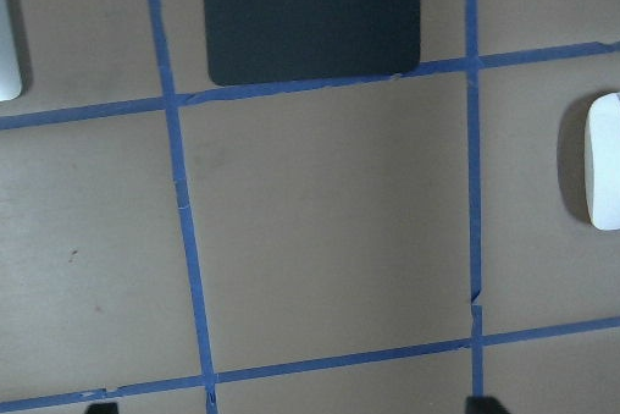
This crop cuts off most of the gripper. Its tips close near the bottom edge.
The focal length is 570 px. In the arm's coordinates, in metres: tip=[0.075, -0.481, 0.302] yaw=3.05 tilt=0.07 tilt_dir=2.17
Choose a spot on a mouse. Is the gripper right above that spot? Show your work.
Mouse: pixel (612, 112)
Spot straight below the gripper: (244, 216)
Gap right in the image: about 0.288 m
Gap up in the image: about 0.077 m
Image right, in the arm's axes = (cos(yaw), sin(yaw)) = (cos(3.05), sin(3.05)) = (-0.996, 0.091)
Image up, in the arm's axes = (-sin(yaw), cos(yaw)) = (-0.091, -0.996)
Move = gap right * image right + gap up * image up = 0.288 * (-0.996, 0.091) + 0.077 * (-0.091, -0.996) = (-0.294, -0.050) m
Goal = tip + move = (0.075, -0.481) + (-0.294, -0.050) = (-0.219, -0.531) m
Length of the move = sqrt((-0.294)^2 + (-0.050)^2) = 0.298 m
Lined up (within 0.02 m)? 0.298 >= 0.02, so no
